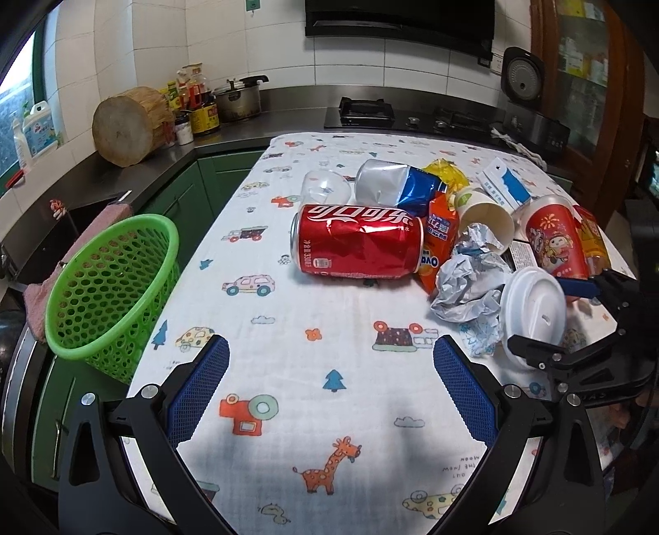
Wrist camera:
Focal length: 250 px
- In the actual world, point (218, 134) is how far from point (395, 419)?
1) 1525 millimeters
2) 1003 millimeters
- 2
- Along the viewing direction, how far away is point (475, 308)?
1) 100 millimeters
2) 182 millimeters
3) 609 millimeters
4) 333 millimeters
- 2
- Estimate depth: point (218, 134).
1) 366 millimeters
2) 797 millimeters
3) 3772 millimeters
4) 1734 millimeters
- 2
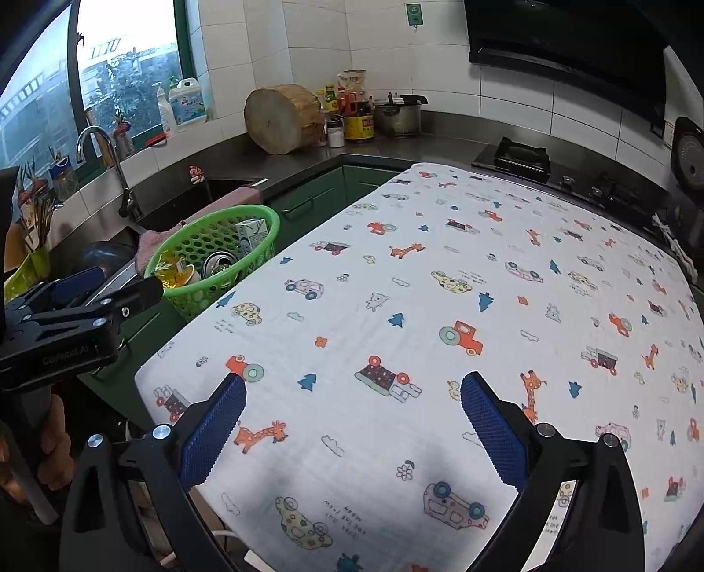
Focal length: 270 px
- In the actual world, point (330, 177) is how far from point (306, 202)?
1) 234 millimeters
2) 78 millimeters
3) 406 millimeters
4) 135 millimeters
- 4
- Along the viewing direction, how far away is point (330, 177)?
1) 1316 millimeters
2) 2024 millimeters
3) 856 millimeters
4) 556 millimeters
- 3
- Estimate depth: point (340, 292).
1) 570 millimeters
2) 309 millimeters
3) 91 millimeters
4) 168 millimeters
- 2
